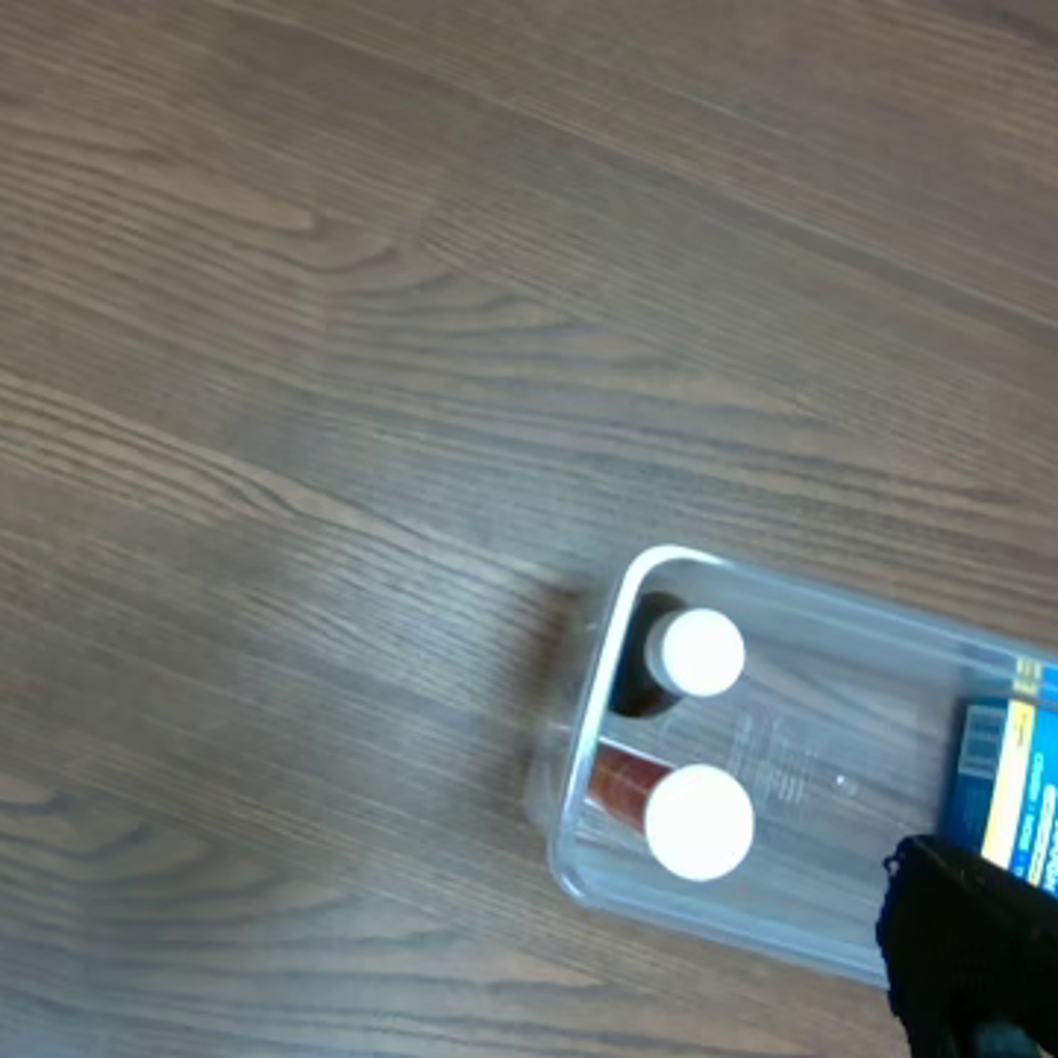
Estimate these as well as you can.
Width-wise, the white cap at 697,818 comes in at 3.4 centimeters.
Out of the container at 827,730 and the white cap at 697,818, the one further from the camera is the container.
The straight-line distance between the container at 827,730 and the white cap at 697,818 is 18.7 centimeters.
